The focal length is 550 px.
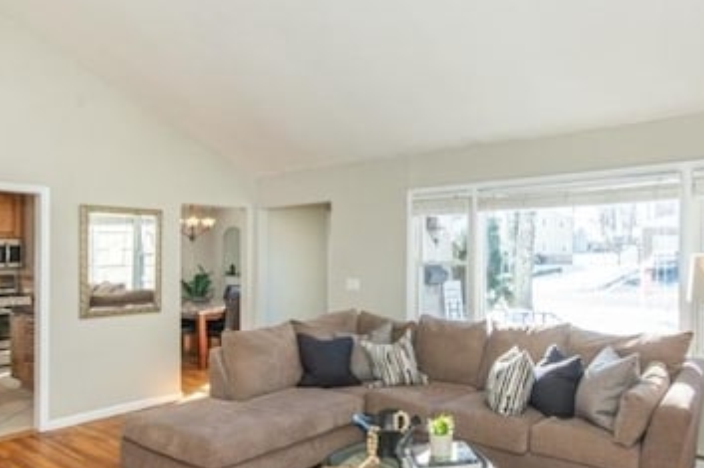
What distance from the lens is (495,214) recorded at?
452 centimetres

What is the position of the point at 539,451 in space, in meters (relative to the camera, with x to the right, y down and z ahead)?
(1.07, 1.23, 2.98)

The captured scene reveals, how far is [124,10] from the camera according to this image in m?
4.10

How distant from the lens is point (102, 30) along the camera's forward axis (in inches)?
175

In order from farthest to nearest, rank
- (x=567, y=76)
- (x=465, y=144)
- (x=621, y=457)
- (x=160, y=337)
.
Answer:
1. (x=160, y=337)
2. (x=465, y=144)
3. (x=567, y=76)
4. (x=621, y=457)

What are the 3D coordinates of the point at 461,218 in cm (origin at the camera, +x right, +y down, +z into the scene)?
(99, -14, 476)

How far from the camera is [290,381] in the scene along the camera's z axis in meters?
4.04

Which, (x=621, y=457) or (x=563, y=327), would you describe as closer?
(x=621, y=457)

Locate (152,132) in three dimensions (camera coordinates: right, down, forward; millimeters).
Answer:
(-1852, -961, 5514)

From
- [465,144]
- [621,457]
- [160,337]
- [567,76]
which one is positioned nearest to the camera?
[621,457]

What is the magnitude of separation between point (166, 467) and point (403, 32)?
287 cm

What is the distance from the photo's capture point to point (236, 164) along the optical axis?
6170 mm

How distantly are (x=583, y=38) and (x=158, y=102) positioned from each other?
383 cm

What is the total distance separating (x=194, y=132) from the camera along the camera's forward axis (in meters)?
5.71

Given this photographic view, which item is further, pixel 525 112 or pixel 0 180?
pixel 0 180

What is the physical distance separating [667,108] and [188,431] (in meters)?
3.51

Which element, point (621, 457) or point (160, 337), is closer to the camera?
point (621, 457)

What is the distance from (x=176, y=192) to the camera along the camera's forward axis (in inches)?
224

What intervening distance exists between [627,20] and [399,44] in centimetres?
136

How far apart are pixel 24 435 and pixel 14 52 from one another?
3042 mm

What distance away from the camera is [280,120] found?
16.2 feet

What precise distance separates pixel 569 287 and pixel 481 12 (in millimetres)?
2175

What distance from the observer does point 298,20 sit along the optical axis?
356 centimetres
